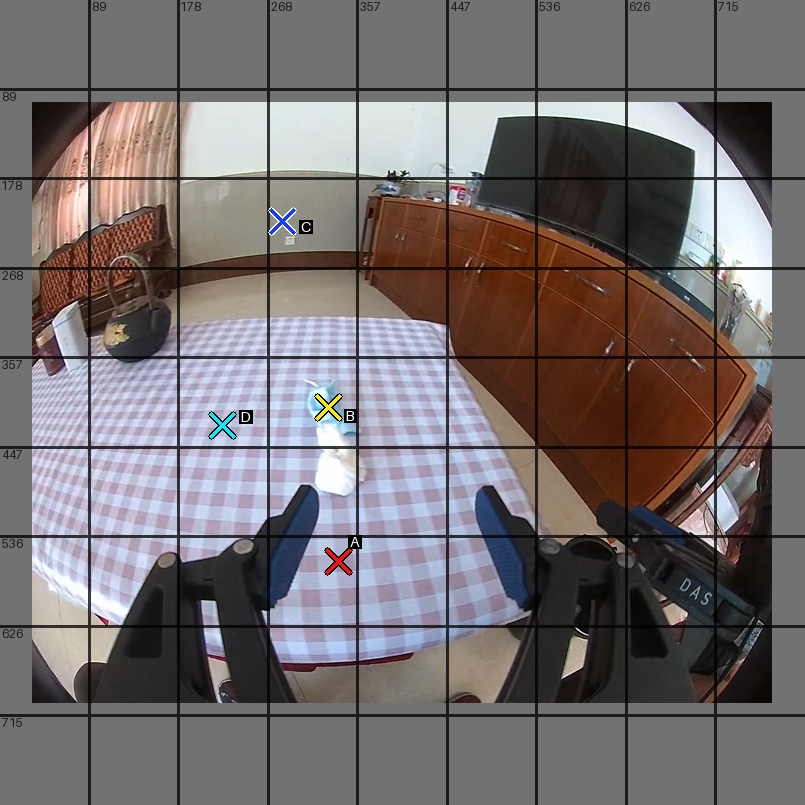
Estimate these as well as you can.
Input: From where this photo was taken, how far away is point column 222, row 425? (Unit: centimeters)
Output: 27.9
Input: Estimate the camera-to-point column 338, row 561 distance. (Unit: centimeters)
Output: 19.9
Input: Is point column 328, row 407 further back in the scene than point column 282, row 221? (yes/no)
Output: no
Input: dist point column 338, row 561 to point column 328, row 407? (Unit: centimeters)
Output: 15.1
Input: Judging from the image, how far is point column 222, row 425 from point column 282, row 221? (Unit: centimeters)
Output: 243.7
